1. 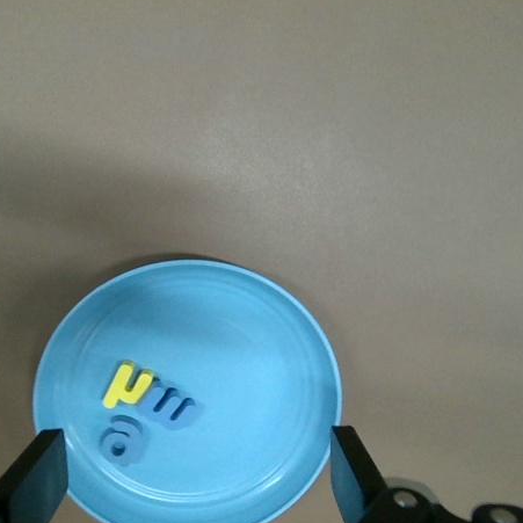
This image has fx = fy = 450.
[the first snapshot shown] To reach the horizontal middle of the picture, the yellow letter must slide right.
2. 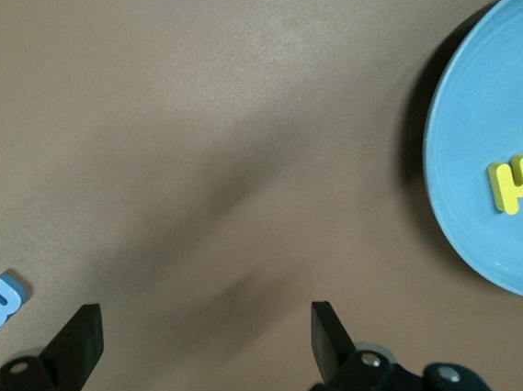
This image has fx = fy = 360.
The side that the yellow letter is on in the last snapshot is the right.
